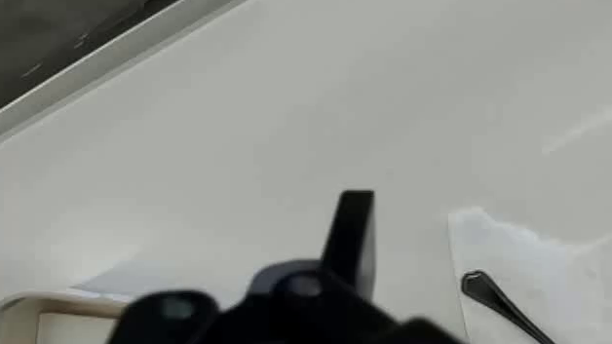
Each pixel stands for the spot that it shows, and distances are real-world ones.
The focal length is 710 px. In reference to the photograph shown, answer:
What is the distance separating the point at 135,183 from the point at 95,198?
0.025m

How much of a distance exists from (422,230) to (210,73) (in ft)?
0.529

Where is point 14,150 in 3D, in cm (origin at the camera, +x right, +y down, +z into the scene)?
(-16.0, -1.3, 43.4)

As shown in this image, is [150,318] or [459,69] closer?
[150,318]

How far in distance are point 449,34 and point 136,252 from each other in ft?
0.749

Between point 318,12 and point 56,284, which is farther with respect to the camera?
point 56,284

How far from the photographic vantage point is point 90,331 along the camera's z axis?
0.467 metres

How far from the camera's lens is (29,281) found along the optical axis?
46.2 cm

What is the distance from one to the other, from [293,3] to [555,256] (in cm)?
23.5

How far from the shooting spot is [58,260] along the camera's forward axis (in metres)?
0.457

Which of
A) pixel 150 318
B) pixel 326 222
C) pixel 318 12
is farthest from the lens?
pixel 326 222

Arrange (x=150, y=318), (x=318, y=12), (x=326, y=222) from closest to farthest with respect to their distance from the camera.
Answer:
(x=150, y=318)
(x=318, y=12)
(x=326, y=222)

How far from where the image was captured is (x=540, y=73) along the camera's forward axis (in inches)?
16.41

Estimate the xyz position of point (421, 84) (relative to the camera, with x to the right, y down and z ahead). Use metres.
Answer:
(0.069, -0.052, 0.420)

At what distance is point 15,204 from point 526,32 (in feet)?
1.025

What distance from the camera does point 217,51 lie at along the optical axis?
0.414 m

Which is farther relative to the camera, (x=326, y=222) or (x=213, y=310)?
(x=326, y=222)

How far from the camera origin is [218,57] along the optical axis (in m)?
0.415

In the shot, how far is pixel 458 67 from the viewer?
1.365 feet

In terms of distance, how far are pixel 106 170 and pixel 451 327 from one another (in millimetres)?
239

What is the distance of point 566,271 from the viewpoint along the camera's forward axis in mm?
462

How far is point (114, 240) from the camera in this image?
0.453 meters

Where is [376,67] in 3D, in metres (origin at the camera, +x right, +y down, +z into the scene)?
(0.042, -0.061, 0.416)
